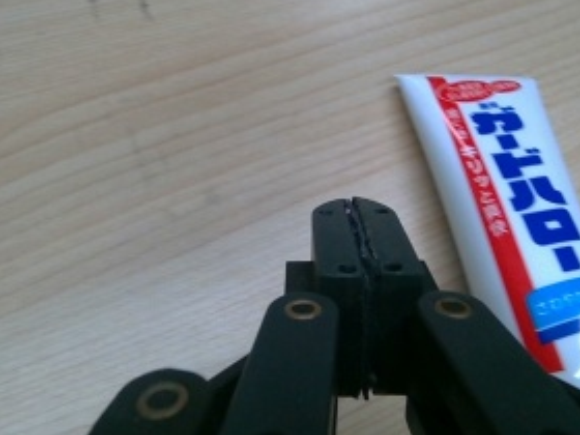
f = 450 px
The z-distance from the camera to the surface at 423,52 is 198 mm.
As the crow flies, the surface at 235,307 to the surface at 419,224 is 73 mm.
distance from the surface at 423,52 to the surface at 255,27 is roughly 76 mm
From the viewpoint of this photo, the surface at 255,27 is 200 mm away.
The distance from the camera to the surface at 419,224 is 165 mm.
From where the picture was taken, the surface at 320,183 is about 170 mm away.
